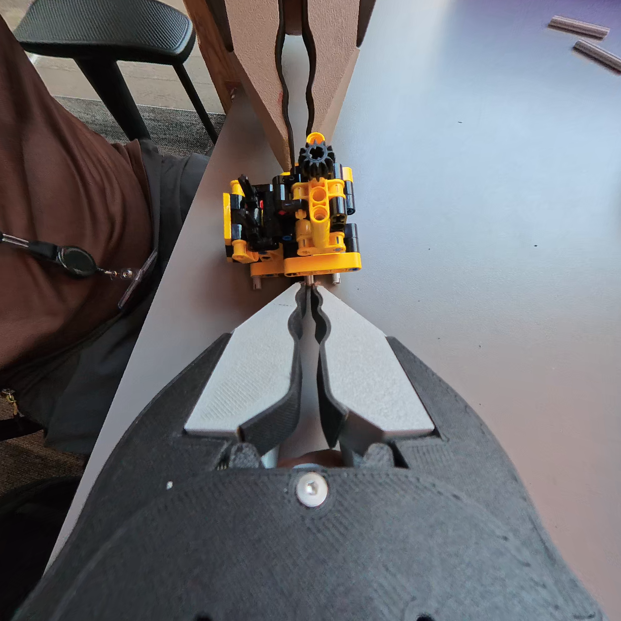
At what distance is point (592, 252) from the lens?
6.01 inches

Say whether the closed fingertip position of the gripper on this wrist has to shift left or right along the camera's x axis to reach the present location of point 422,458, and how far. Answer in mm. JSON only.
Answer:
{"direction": "right", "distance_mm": 26}

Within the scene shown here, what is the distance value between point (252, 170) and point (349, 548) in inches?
8.07

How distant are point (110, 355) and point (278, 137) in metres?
0.30

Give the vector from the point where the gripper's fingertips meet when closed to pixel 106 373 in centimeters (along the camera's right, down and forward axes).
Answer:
(-22.8, 8.5, 13.9)

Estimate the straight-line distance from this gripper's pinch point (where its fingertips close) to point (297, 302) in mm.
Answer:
39

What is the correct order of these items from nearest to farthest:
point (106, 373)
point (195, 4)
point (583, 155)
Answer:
point (583, 155) → point (106, 373) → point (195, 4)

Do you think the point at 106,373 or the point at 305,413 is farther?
the point at 106,373

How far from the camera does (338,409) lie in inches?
2.74

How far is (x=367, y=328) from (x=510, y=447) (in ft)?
0.34

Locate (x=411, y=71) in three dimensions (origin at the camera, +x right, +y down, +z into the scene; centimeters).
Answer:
(7.7, -18.1, 19.8)

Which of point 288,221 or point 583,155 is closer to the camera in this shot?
point 288,221

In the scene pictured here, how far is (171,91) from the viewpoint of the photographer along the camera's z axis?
1.21m

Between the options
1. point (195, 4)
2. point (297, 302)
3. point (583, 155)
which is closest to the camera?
point (297, 302)

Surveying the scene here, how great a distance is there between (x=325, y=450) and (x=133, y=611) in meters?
0.11

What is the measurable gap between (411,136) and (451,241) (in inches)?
3.31

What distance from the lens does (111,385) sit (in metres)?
0.29

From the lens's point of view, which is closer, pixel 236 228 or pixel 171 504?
pixel 171 504

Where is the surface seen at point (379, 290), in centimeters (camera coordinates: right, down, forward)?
(4.2, -1.2, 15.7)

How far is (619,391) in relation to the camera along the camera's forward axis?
0.437 ft

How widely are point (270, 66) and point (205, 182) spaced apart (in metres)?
0.09

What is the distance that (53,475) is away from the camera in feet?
2.55

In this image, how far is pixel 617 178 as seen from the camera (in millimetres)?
163

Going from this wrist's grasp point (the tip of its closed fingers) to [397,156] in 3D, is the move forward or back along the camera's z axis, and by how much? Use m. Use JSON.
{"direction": "forward", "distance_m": 0.027}

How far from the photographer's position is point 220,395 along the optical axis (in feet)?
0.24

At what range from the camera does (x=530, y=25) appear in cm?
20.0

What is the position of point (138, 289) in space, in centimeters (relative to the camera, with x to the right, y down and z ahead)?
(-21.6, -2.6, 32.8)
